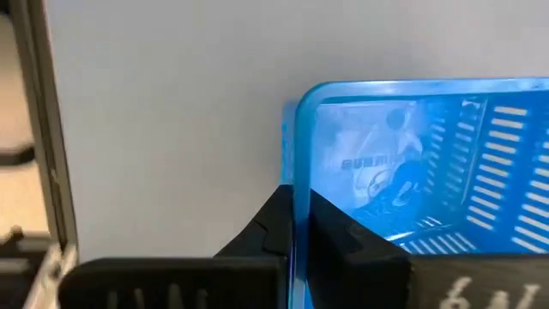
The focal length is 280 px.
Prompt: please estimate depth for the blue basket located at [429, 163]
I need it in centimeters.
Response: 18.3 cm

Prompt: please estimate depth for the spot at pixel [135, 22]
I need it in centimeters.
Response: 16.9 cm

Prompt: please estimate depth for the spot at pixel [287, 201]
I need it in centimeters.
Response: 8.8 cm

